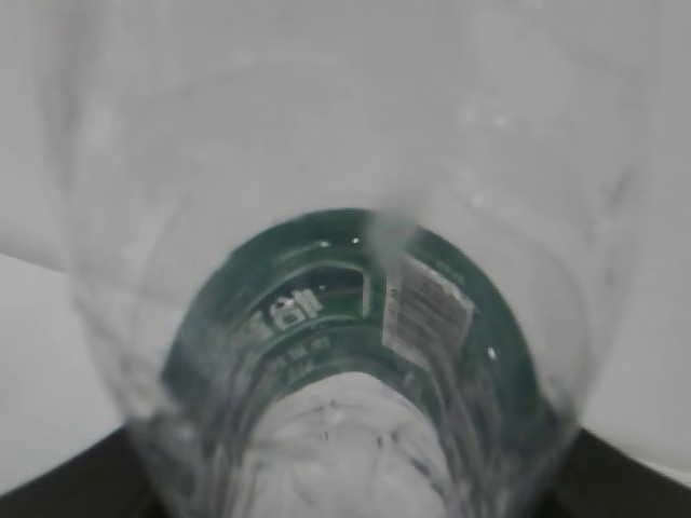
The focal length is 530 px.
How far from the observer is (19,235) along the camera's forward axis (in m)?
0.474

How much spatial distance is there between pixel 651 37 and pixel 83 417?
0.418 metres

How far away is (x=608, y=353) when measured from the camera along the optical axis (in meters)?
0.415

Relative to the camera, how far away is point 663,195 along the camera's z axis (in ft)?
1.219

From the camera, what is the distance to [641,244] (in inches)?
15.14

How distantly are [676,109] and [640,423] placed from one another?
0.246m

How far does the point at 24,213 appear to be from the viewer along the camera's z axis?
46.5 cm

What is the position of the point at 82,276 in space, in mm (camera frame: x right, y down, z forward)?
(-221, 31, 444)

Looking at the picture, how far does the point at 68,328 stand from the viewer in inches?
14.98

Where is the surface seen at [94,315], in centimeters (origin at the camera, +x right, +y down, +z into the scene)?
(-19.1, 5.7, 40.3)

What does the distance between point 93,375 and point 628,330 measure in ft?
1.258

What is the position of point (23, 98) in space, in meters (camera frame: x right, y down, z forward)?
(-0.261, -0.113, 0.429)

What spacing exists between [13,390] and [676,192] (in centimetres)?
44.5

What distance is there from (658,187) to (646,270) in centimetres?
6.2

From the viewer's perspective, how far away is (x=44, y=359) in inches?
13.57

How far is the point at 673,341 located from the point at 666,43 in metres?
0.216

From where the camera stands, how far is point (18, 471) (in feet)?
0.878

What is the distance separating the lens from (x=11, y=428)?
0.949 feet
